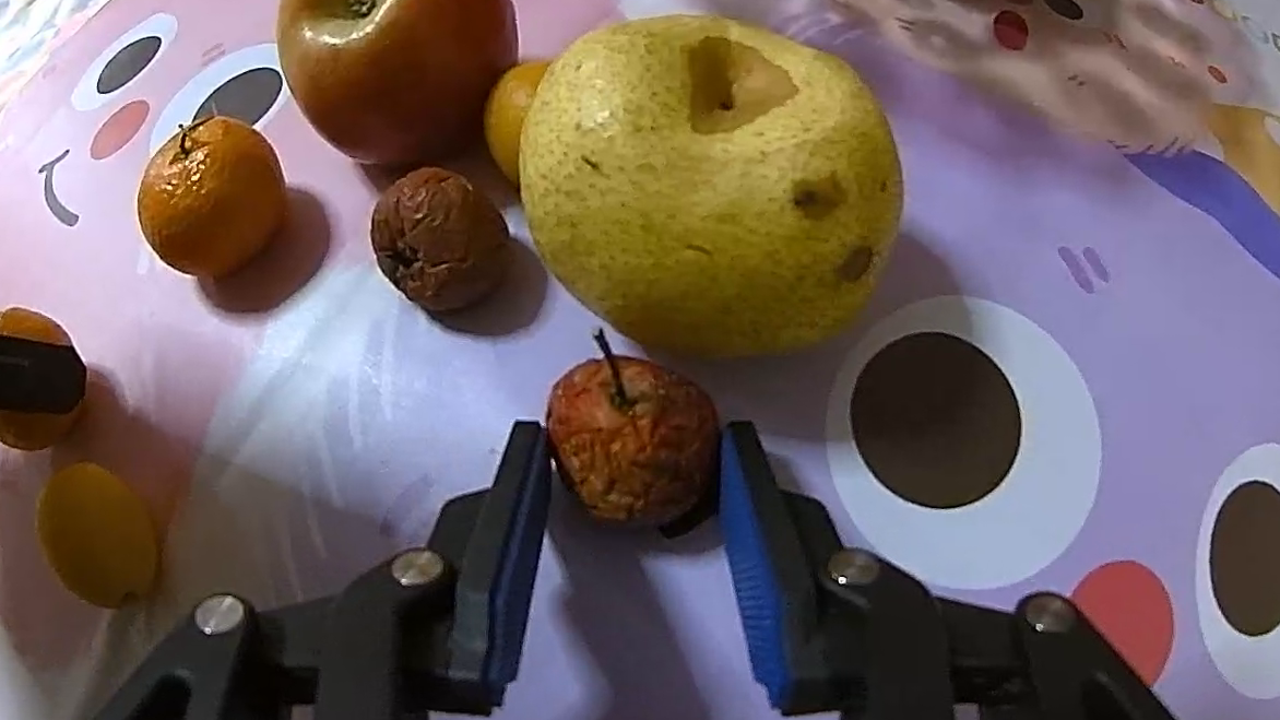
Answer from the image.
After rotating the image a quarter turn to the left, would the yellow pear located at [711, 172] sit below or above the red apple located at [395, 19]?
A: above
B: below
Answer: A: above
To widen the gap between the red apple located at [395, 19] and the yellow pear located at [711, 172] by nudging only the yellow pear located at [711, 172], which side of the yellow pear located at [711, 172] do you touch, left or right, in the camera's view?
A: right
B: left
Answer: B: left
